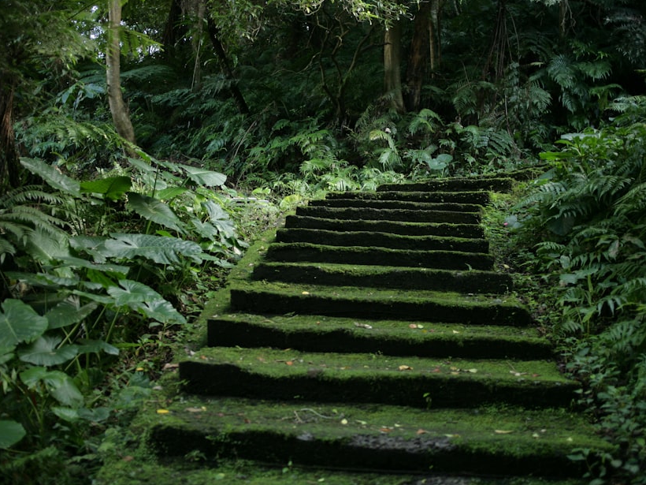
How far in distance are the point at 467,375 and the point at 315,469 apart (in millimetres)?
1105

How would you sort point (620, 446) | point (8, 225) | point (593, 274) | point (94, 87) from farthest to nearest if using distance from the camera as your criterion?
point (94, 87) > point (593, 274) > point (8, 225) > point (620, 446)

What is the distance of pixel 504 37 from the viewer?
876 centimetres

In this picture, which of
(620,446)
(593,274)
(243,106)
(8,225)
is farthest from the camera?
(243,106)

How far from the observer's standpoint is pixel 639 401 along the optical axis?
9.65 feet

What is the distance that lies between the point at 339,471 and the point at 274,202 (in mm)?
4626

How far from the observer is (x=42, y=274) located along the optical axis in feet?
11.1

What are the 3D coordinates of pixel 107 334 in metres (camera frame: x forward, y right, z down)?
(3.77, -1.50, 0.64)

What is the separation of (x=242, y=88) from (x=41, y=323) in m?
8.23

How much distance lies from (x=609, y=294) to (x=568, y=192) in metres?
1.06

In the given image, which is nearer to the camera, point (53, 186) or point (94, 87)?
point (53, 186)

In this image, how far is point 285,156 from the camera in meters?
9.15

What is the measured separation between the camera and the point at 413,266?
4816 millimetres

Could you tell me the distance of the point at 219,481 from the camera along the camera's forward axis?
2764 millimetres

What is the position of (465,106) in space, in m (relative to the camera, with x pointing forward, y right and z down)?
(8.64, 2.28, -2.16)

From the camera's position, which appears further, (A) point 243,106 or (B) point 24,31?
(A) point 243,106

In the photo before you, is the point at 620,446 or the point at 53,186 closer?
the point at 620,446

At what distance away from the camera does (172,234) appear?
4.96m

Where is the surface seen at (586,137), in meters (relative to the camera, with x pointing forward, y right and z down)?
(4.91, 2.39, -0.95)

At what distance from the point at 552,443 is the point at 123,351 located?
284 centimetres

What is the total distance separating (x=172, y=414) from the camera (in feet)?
10.2

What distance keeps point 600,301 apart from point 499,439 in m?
1.39

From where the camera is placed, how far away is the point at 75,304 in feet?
11.8
